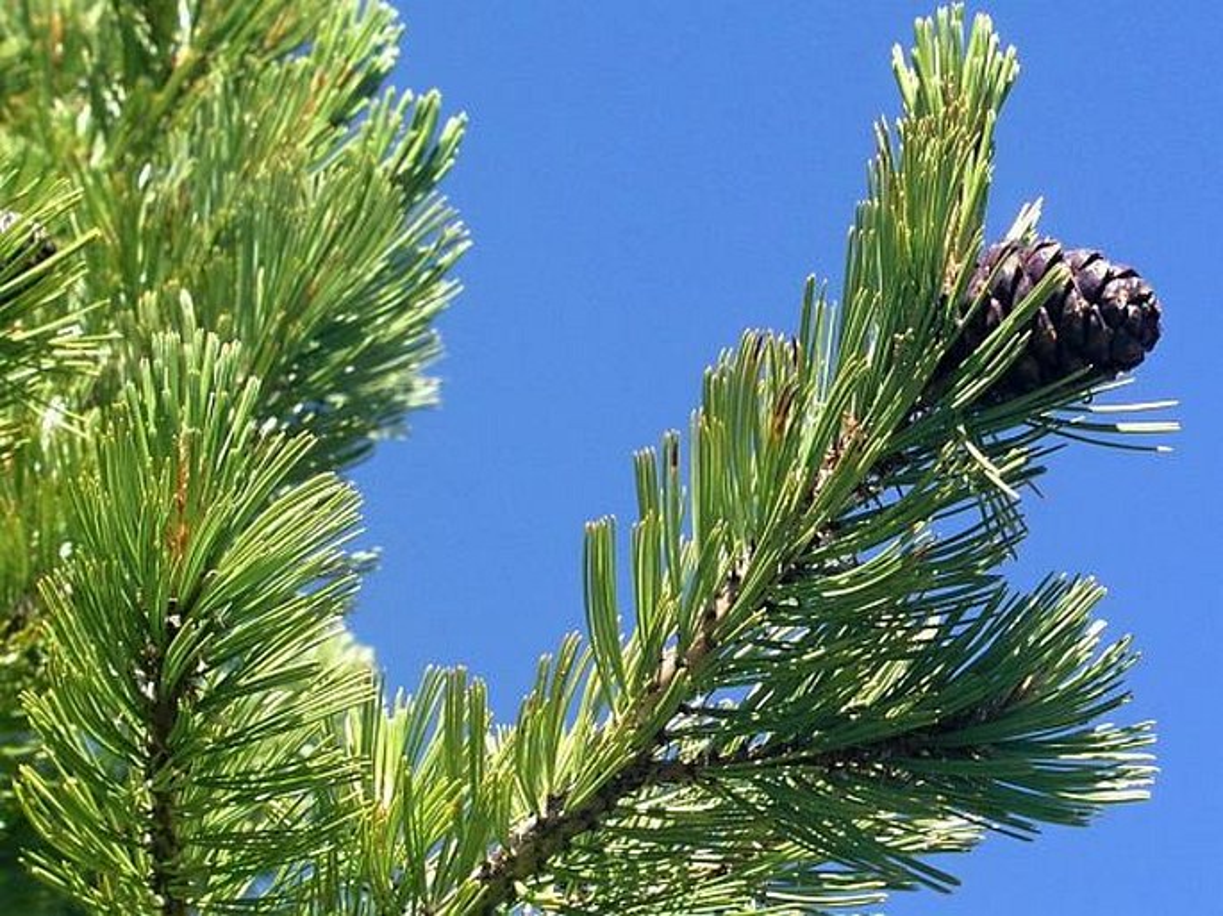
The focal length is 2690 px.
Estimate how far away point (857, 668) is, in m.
0.822
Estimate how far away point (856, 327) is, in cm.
79.9
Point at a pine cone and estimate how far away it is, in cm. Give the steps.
Pixel: (1064, 320)
Edge pixels: (965, 309), (1157, 320)
Apparent size = √((1157 − 965)² + (320 − 309)²) = 192 px
Actual size ≈ 5.8 cm
Depth = focal length × actual size ÷ apparent size = 2690 × 5.8 ÷ 192 = 81.3 cm
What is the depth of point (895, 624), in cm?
81.9
